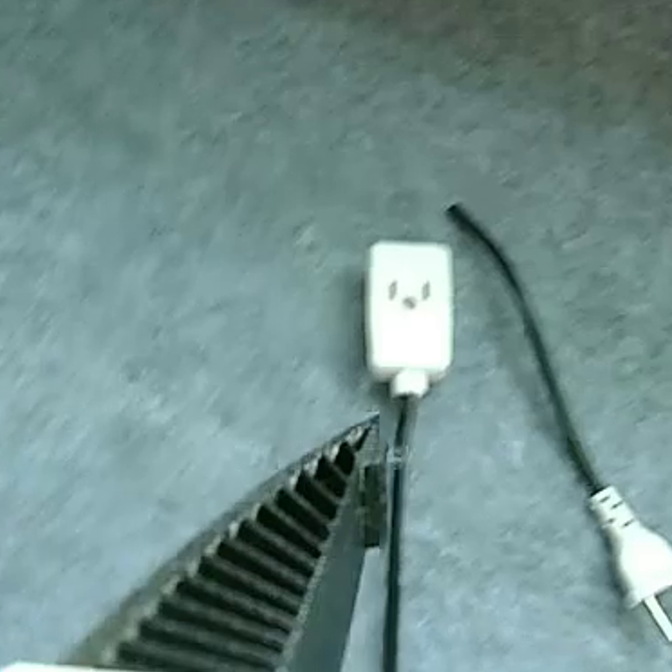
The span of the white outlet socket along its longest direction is 2 inches.
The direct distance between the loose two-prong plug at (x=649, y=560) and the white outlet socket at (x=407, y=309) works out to 5 inches.
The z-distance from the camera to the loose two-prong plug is 11 inches.
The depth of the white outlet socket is 11 inches.
